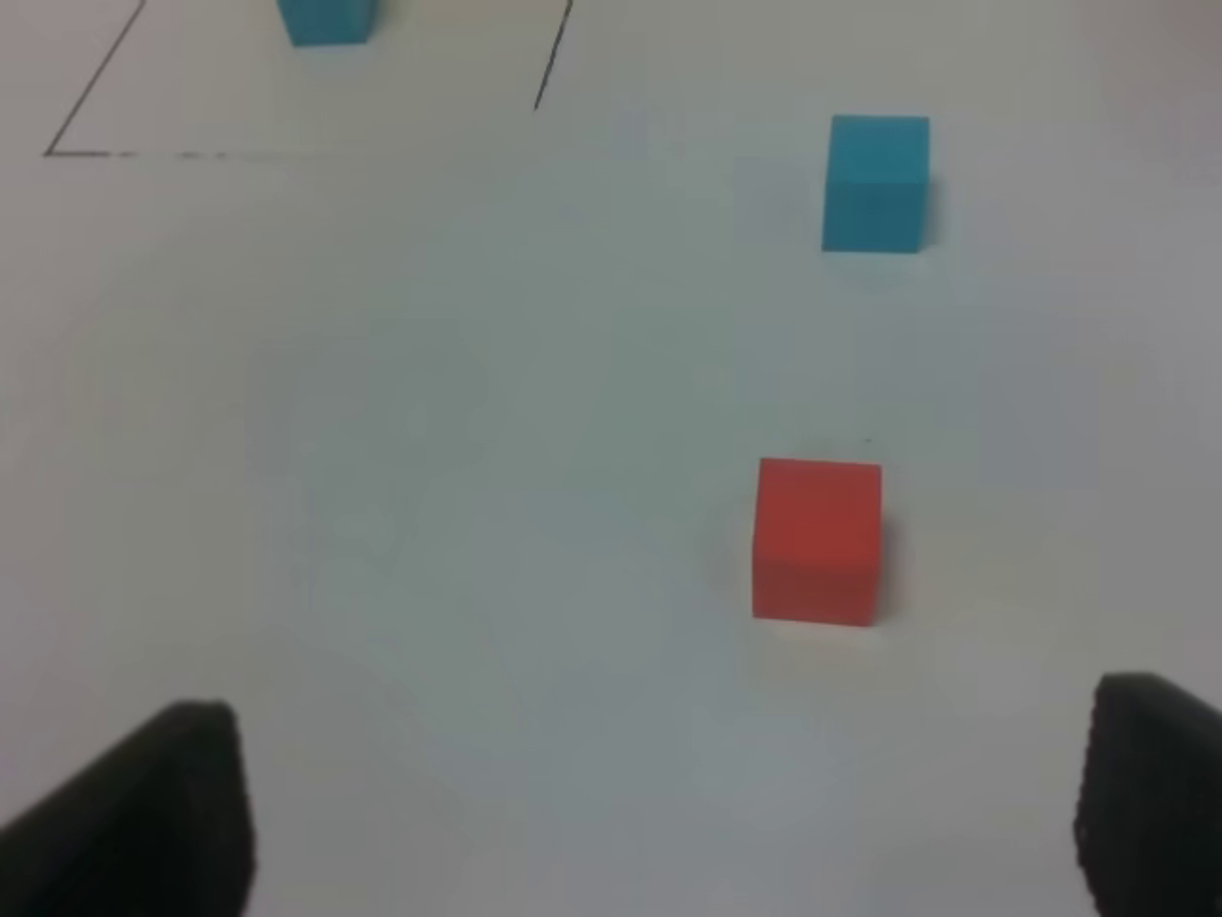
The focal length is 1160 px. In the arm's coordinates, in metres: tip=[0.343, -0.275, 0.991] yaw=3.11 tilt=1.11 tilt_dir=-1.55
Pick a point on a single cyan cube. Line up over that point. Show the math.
Single cyan cube: at (877, 184)
Where the gripper would land: below the image
Gap right in the image ≈ 0.096 m
Gap up in the image ≈ 0.333 m
Image right, in the arm's axes = (cos(yaw), sin(yaw)) = (cos(3.11), sin(3.11)) = (-1.000, 0.032)
Image up, in the arm's axes = (-sin(yaw), cos(yaw)) = (-0.032, -1.000)
Move = gap right * image right + gap up * image up = 0.096 * (-1.000, 0.032) + 0.333 * (-0.032, -1.000) = (-0.107, -0.330) m
New position = tip + move = (0.343, -0.275) + (-0.107, -0.330) = (0.236, -0.605) m
Length of the move = sqrt((-0.107)^2 + (-0.330)^2) = 0.347 m
Lined up before moving (within 0.02 m)? 0.347 >= 0.02, so no
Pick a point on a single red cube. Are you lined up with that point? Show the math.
Single red cube: at (816, 543)
Where the gripper would land: below the image
Gap right in the image ≈ 0.050 m
Gap up in the image ≈ 0.165 m
Image right, in the arm's axes = (cos(yaw), sin(yaw)) = (cos(3.11), sin(3.11)) = (-1.000, 0.032)
Image up, in the arm's axes = (-sin(yaw), cos(yaw)) = (-0.032, -1.000)
Move = gap right * image right + gap up * image up = 0.050 * (-1.000, 0.032) + 0.165 * (-0.032, -1.000) = (-0.055, -0.163) m
New position = tip + move = (0.343, -0.275) + (-0.055, -0.163) = (0.288, -0.438) m
Length of the move = sqrt((-0.055)^2 + (-0.163)^2) = 0.172 m
Lined up (within 0.02 m)? 0.172 >= 0.02, so no
